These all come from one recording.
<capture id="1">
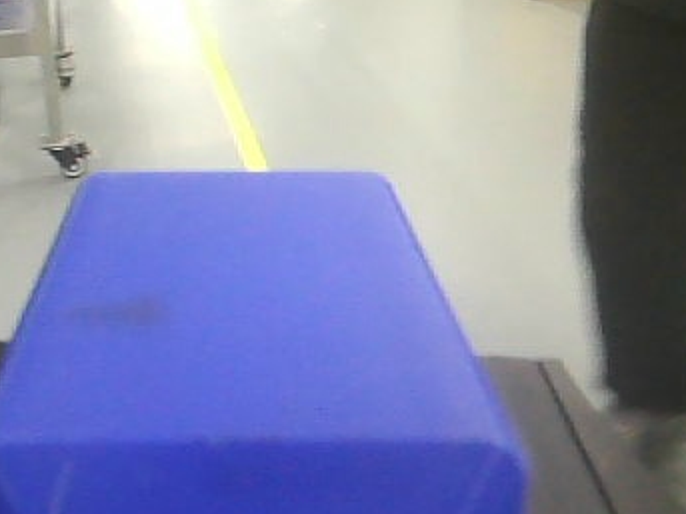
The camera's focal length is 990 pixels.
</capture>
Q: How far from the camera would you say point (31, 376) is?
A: about 7.8 centimetres
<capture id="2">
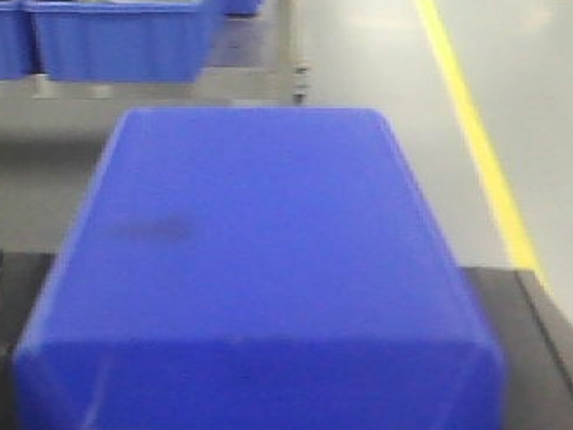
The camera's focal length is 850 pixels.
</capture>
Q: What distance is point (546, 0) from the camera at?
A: about 317.1 centimetres
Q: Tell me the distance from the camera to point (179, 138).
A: about 11.3 centimetres
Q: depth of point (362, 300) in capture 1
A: about 9.2 centimetres
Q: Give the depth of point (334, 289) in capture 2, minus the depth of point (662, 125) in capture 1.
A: -119.5 centimetres
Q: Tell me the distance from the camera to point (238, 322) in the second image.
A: about 7.8 centimetres
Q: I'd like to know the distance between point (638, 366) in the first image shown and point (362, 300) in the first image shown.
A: about 151.4 centimetres
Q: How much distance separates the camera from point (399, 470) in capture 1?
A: about 7.3 centimetres
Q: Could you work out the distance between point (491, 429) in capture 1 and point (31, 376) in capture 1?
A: about 3.6 centimetres
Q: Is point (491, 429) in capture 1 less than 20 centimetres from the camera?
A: yep
